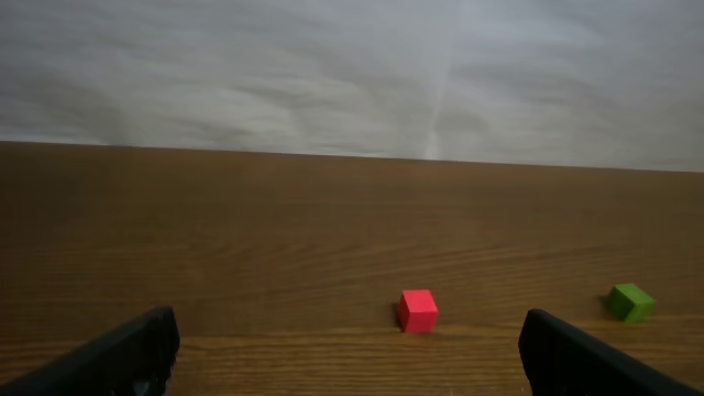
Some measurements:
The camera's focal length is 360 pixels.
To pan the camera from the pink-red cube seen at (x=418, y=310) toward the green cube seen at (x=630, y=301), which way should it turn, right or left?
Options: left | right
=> right
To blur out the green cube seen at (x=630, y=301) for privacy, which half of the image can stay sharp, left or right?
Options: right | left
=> left
